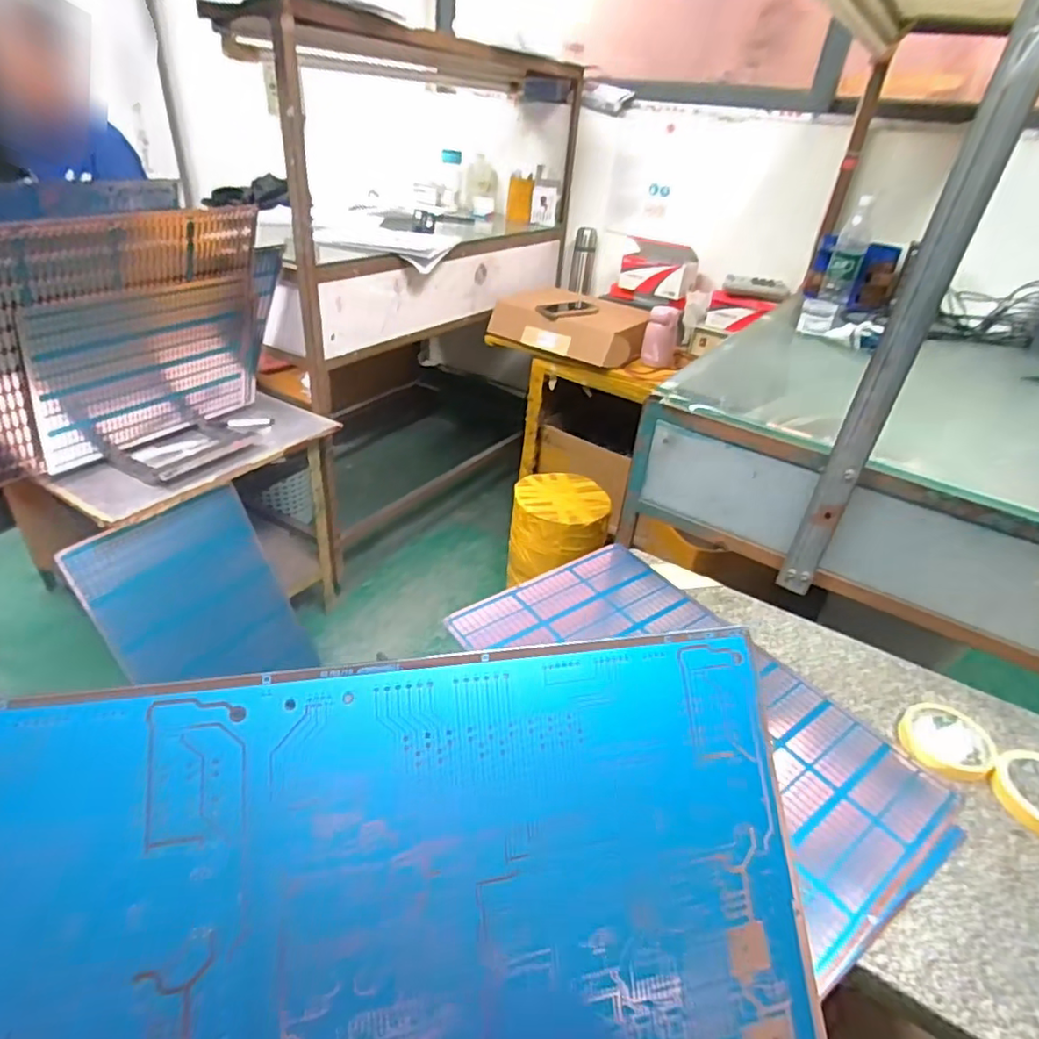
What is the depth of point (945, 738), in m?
0.68
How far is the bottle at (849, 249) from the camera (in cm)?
132.1
